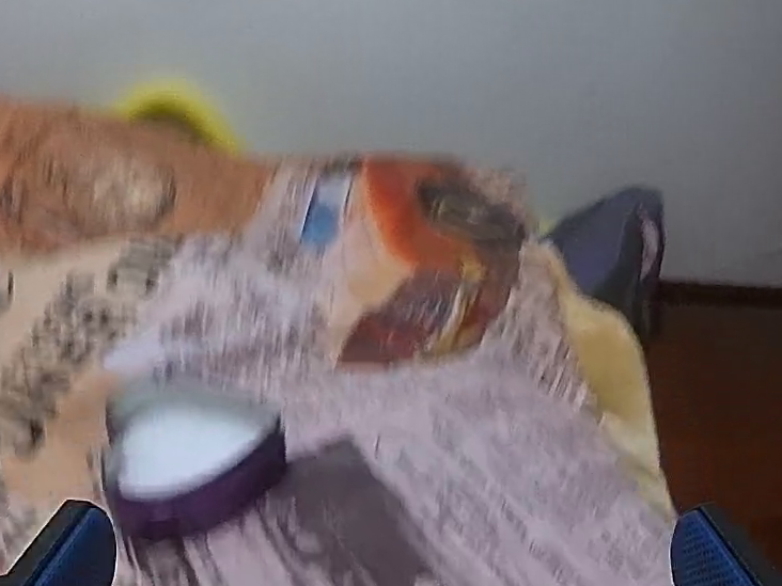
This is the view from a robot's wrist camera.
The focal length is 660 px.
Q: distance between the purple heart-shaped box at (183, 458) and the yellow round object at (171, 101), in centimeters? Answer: 132.4 cm.
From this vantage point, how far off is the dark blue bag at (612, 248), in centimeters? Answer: 146.9 cm.
